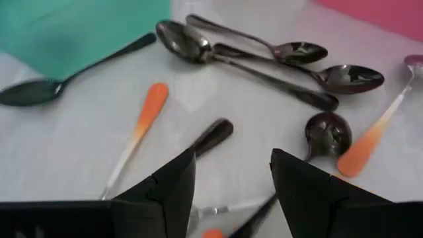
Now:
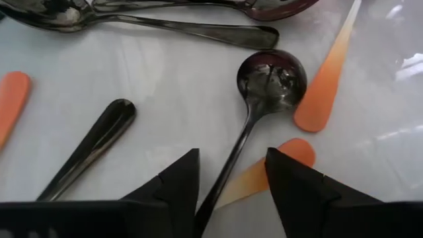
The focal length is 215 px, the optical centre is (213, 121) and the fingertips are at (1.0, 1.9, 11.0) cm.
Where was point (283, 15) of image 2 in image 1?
[345, 92]
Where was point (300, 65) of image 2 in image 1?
[348, 128]
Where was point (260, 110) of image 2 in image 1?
[315, 152]
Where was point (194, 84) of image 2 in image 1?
[274, 122]
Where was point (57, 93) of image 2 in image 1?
[183, 104]
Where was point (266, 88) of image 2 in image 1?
[321, 138]
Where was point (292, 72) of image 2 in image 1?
[342, 130]
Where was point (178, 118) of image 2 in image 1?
[259, 142]
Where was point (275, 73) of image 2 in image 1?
[330, 129]
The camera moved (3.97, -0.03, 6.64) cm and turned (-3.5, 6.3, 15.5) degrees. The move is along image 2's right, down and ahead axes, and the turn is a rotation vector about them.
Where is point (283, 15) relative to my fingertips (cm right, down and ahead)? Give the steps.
Same point in image 1: (345, 92)
Lens distortion: small
Without the rotation = (345, 92) rotated by (3.5, -6.3, -15.5) degrees = (303, 51)
Disparity in y = 51 - 15 = 36 px
Pixels from centre = 51 - 121 = -70 px
Depth = (focal length × move down - pixels from centre × move ahead) / disparity = (215 × (-0.03) - (-70) × 6.64) / 36 = (-6.45 - (-464.8)) / 36 = 458.35 / 36 = 12.7 cm
Right of the camera = (x - centre x) × depth / focal length = (283 - 213) × 12.7 / 215 = 4.1 cm
Down from the camera = (y - centre y) × depth / focal length = (15 - 121) × 12.7 / 215 = -6.3 cm
Offset = (right, down, depth) - fingertips = (4.1, -6.3, 12.7) - (1.0, 1.9, 11.0) = (3.1, -8.2, 1.7) cm
Between the fingers? no
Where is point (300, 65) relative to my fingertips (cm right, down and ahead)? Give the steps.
Same point in image 1: (348, 128)
Lens distortion: small, but there's too little parallax to triangulate reliably
Depth by eye ≈ 10.7 cm
Right of the camera = (x - centre x) × depth / focal length = (300 - 213) × 10.7 / 215 = 4.3 cm
Down from the camera = (y - centre y) × depth / focal length = (65 - 121) × 10.7 / 215 = -2.8 cm
Offset = (right, down, depth) - fingertips = (4.3, -2.8, 10.7) - (1.0, 1.9, 11.0) = (3.3, -4.7, -0.3) cm
Between the fingers? no
